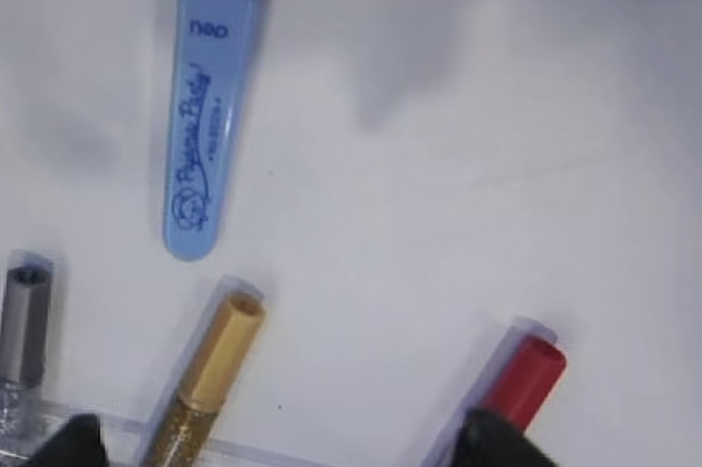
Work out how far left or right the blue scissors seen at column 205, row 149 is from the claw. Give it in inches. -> 0.6 left
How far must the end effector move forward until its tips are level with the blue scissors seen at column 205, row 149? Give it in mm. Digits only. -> 91
